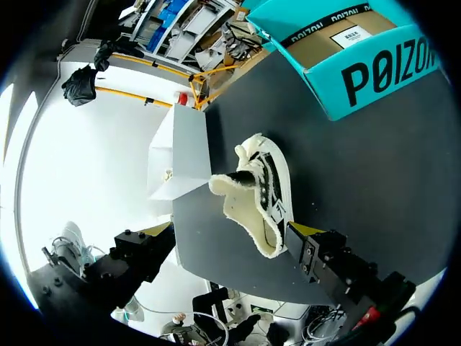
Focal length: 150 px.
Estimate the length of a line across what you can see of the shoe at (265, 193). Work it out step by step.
True size: about 14.4 cm
Edge pixels: (236, 221), (288, 172)
Size in pixels = sqrt((288 - 236)^2 + (221 - 172)^2) = 71 px
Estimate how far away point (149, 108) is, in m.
1.65
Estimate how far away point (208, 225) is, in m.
0.50
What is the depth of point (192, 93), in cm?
206.1
